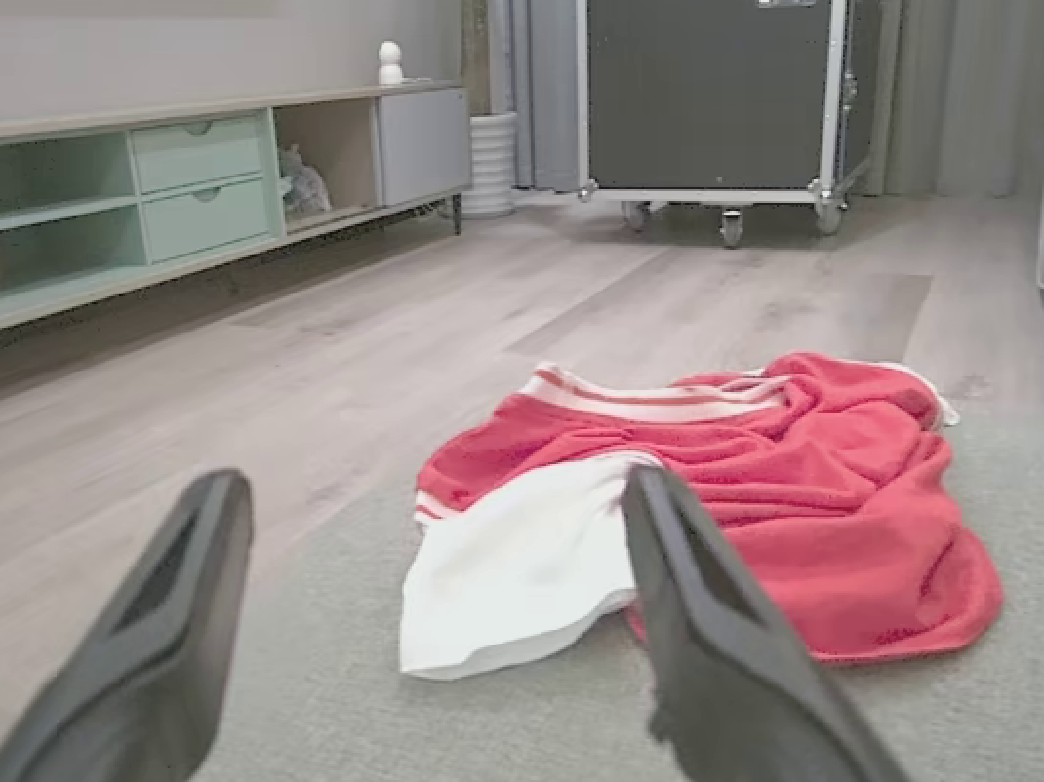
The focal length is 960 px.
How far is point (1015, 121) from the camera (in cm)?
323.8
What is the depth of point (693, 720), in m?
0.083
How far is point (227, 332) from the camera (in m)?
2.220
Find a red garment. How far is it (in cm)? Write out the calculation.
Position in the image: (808, 451)
Endpoints: (521, 391), (989, 560)
Span in pixels = sqrt((989 - 521)^2 + (560 - 391)^2) = 498 px
Real span: about 17.8 cm
Depth = focal length * real span / span in pixels = 960 * 17.8 / 498 = 34.3 cm
